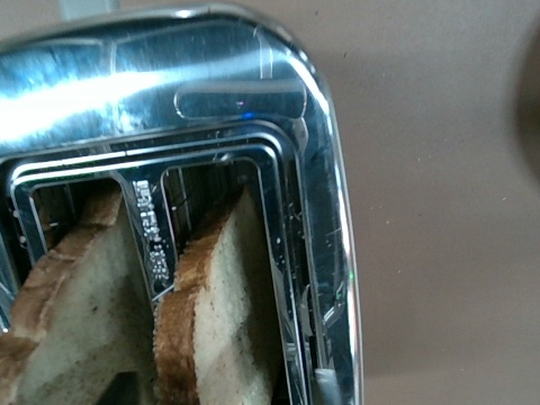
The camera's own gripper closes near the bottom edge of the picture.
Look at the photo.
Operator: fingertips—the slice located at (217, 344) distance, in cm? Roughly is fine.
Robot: 2
